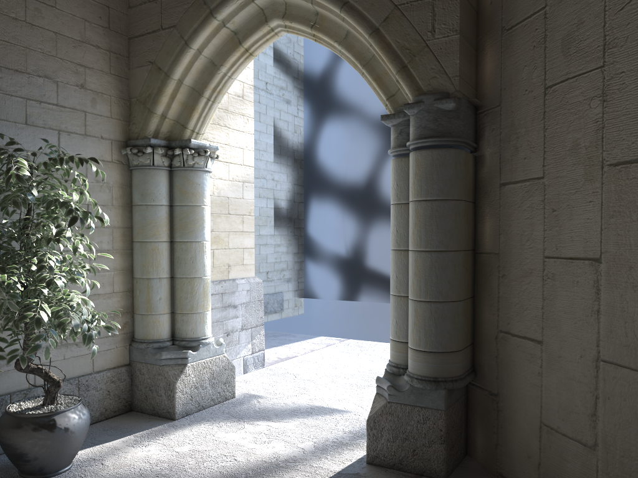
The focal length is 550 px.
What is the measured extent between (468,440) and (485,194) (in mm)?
1247

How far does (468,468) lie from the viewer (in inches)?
105

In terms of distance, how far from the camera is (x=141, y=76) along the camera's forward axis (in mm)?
3452

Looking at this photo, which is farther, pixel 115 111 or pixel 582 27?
pixel 115 111

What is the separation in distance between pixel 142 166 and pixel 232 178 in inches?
42.2

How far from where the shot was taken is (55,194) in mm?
2512

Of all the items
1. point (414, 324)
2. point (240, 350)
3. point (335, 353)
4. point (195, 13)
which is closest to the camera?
point (414, 324)

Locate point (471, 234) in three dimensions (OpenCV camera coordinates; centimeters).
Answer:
(74, -14, 268)

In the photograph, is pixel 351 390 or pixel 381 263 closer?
pixel 351 390

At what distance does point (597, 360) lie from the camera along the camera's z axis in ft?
6.42

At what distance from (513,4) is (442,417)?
1860mm

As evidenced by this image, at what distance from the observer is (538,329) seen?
227cm

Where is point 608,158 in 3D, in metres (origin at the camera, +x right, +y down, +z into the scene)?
(0.99, -0.37, 1.90)

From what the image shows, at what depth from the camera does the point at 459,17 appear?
8.00ft

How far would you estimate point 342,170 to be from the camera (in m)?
4.86

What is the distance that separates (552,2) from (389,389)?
1.80m

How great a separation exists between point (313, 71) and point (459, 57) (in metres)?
2.74

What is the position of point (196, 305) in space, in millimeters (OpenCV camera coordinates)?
(-788, 262, 3552)

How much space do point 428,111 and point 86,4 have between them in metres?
2.17

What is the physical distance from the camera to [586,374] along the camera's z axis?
2.01 meters

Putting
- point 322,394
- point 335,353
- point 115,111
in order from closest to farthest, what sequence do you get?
point 115,111, point 322,394, point 335,353

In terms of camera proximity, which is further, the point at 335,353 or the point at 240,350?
the point at 335,353

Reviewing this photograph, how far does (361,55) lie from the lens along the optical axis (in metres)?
2.86
